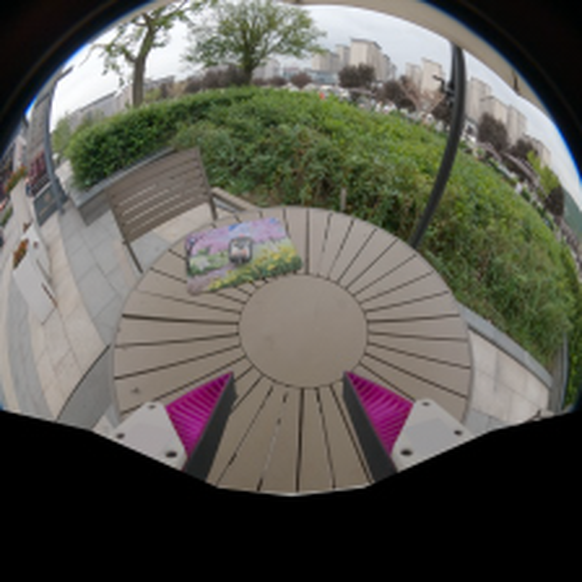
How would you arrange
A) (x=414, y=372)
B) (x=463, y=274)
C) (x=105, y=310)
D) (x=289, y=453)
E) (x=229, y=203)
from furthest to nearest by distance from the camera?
(x=463, y=274) > (x=105, y=310) > (x=229, y=203) > (x=414, y=372) > (x=289, y=453)

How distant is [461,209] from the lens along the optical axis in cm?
130.0

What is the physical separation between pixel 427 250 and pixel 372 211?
526 mm

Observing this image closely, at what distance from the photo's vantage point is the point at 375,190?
1519 mm

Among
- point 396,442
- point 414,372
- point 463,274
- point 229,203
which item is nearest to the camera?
point 396,442

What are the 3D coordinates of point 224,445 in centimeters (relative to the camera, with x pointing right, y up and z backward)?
(-10.5, -24.5, -28.4)

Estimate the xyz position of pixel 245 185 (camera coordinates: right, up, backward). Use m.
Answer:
(-0.476, 1.085, -2.159)

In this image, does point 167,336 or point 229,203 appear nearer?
point 167,336

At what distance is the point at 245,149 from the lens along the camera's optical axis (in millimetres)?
2072

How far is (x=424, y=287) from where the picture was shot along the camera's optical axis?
1.704 feet

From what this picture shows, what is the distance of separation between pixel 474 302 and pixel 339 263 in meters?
1.754

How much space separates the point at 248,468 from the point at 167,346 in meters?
0.266

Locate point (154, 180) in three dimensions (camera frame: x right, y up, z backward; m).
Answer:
(-0.613, 0.492, -0.793)

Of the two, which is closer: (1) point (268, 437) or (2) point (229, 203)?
(1) point (268, 437)

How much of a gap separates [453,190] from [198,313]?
1.834 metres

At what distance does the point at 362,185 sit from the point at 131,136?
312.5 cm

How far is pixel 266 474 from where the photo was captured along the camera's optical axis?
261 mm

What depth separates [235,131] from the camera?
6.912 ft

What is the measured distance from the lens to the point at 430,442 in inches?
2.46

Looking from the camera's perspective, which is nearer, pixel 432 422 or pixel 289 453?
pixel 432 422

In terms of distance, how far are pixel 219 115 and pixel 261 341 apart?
3.414m

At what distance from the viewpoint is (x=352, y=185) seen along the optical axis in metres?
1.676

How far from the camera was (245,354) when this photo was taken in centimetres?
39.1
